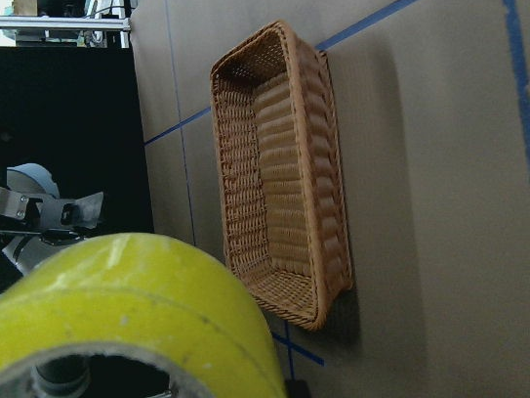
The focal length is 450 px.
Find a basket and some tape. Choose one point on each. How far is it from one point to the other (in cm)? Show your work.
Basket: at (272, 104), depth ≈ 63.5 cm
Tape: at (144, 297), depth ≈ 9.9 cm
Gap across the image ≈ 14.4 cm
Depth gap = 63.5 − 9.9 = 53.6 cm
Total distance = √(gap across the image² + depth gap²) = √(14.4² + 53.6²) = 55.5 cm
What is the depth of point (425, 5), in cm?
39.6
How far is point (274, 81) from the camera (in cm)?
62.6
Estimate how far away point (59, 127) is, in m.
1.40
